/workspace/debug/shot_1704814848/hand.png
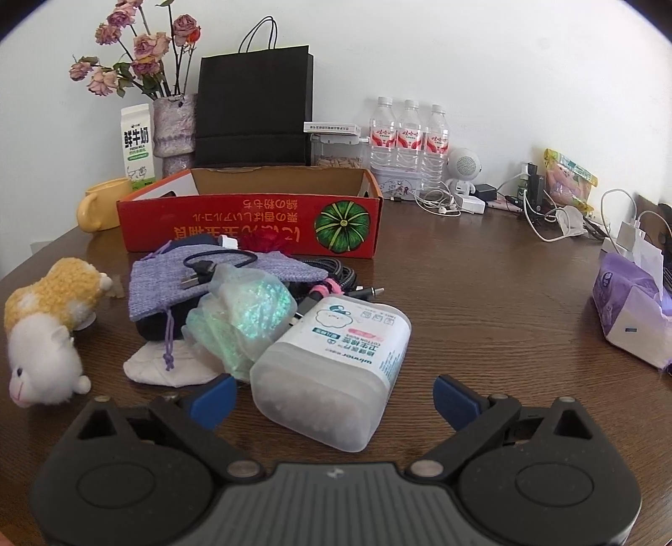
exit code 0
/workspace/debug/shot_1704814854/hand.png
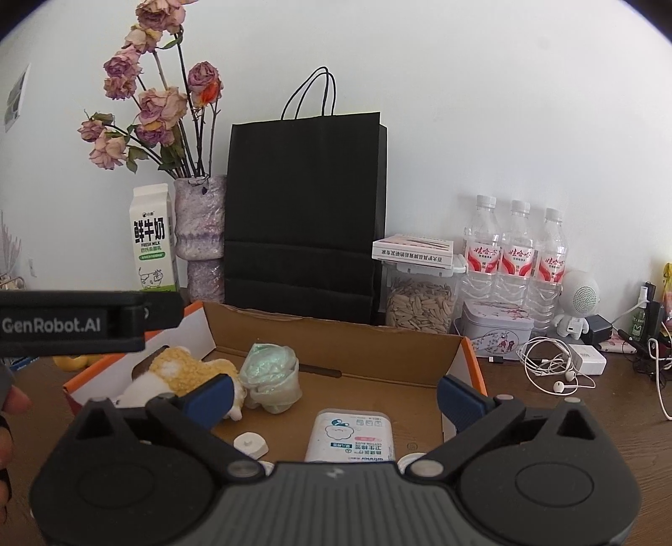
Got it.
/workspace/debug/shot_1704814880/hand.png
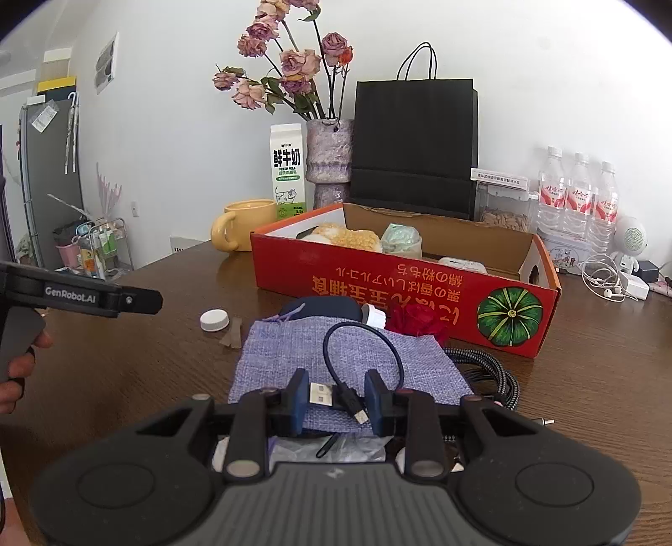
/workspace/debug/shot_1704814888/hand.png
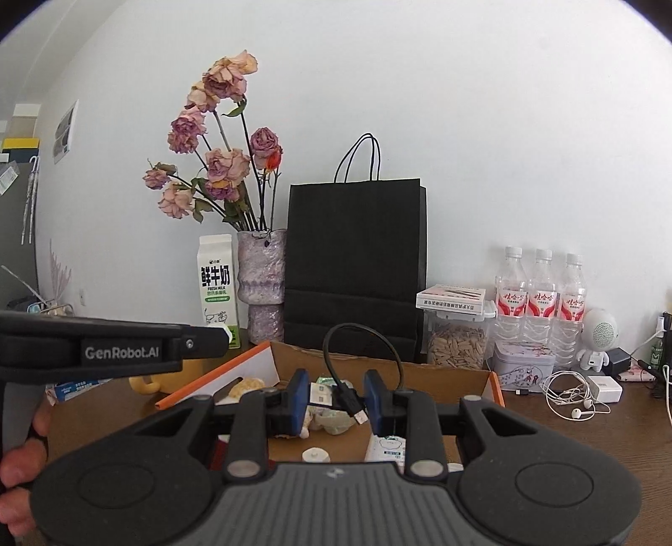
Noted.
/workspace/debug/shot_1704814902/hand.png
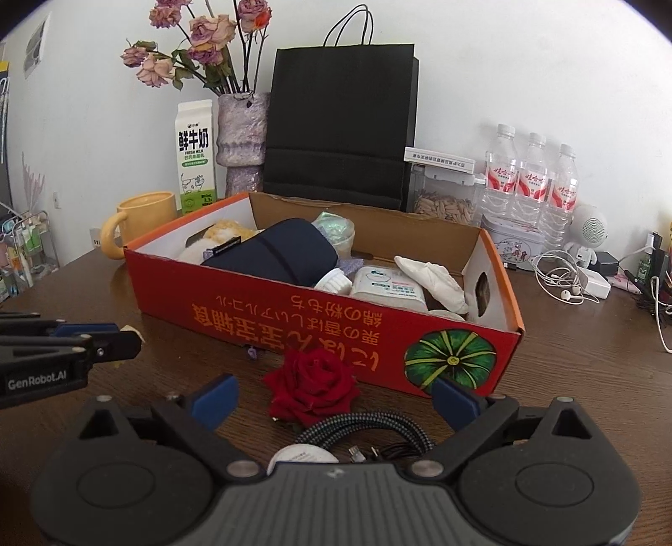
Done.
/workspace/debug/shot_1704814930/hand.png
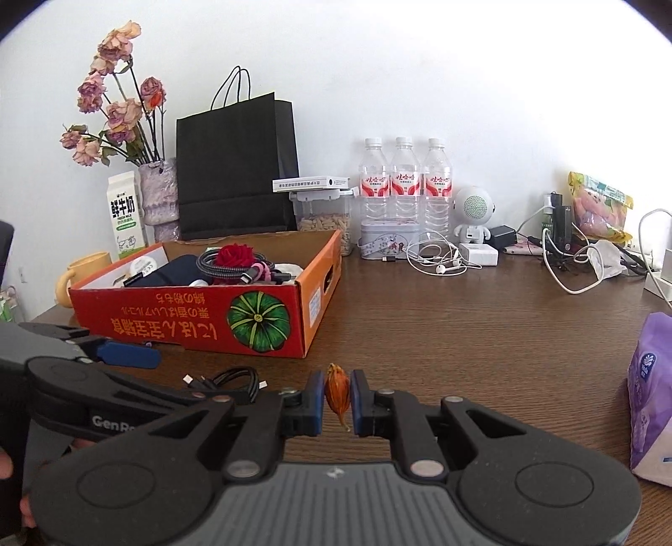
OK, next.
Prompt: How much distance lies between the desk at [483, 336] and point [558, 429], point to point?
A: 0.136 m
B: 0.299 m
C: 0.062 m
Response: A

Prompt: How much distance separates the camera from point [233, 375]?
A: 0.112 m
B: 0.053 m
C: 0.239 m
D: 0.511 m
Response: C

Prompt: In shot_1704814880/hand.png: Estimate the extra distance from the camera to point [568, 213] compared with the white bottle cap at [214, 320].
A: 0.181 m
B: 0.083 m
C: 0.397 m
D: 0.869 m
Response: A

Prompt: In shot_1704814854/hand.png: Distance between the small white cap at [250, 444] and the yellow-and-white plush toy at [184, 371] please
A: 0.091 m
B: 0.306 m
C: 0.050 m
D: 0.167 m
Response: A

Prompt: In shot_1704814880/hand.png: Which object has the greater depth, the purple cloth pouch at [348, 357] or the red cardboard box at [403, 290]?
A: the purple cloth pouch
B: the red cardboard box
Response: B

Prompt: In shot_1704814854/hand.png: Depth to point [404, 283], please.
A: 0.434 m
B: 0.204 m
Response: A

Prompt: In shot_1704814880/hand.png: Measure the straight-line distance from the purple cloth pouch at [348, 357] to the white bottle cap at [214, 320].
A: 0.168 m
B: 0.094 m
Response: A

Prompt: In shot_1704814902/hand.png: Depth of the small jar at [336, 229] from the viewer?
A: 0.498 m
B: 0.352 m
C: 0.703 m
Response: B

